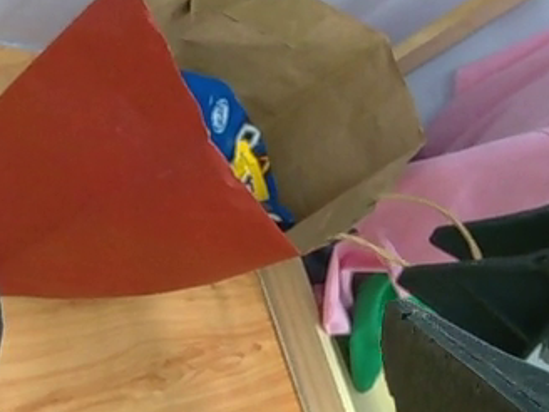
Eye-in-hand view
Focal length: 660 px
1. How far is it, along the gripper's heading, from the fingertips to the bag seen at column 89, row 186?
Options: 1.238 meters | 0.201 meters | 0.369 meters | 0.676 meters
0.201 meters
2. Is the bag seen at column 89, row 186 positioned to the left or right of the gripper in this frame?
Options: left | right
left
